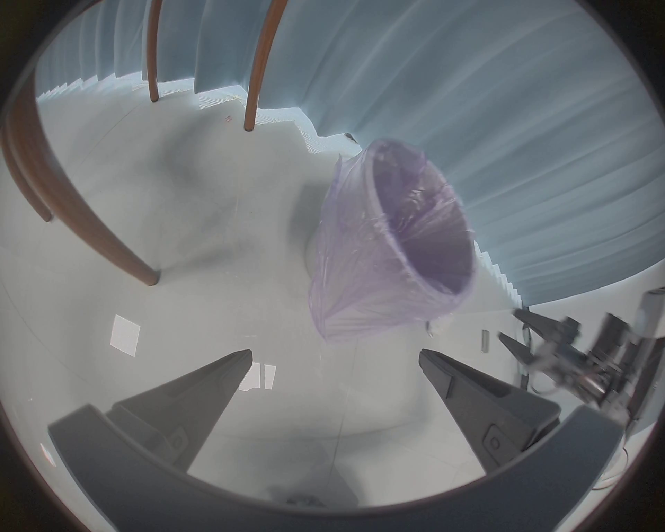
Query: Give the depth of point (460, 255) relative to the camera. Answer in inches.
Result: 10.1 in.
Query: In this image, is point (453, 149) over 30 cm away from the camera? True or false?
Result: True.
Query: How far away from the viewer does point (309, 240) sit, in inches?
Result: 15.2 in.
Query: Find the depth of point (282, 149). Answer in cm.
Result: 41.0 cm.
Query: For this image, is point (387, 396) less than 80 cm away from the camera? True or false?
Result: True.
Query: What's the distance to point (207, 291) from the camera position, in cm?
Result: 26.9 cm.
